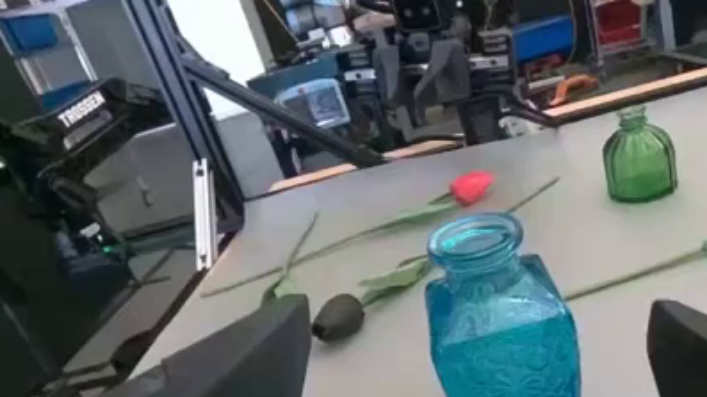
what is distance of pixel (125, 207) to the camera

4.221 meters

What depth does the camera see pixel (202, 193) at?

0.773 meters

How much distance separates the camera from pixel (82, 102)?

0.922 meters

How far away does pixel (218, 367) sit from the point where this was shot?

0.075 meters

Tell which is farther away: pixel (442, 91) or pixel (284, 89).

pixel (284, 89)

For the log: distance between pixel (255, 301) and pixel (218, 367)?

0.510 meters

Could you tell me how far apart pixel (202, 193) and pixel (82, 102) really are?

0.291 meters

